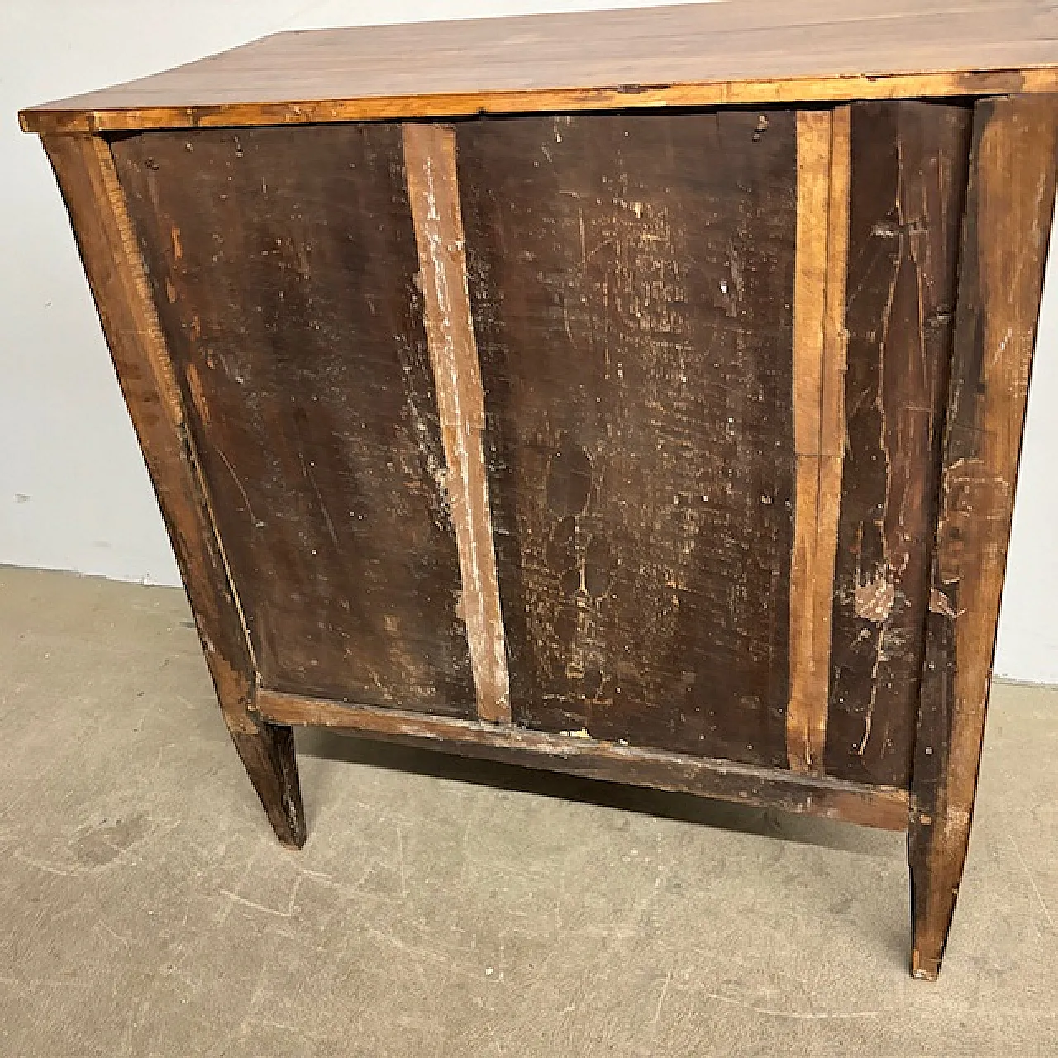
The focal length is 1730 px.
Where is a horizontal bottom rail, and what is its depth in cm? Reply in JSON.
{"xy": [602, 762], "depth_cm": 174.8}
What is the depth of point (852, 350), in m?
1.443
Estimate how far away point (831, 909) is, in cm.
187.0
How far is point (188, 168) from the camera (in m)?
1.546
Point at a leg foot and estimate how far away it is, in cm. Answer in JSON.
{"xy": [933, 887], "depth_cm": 169.7}
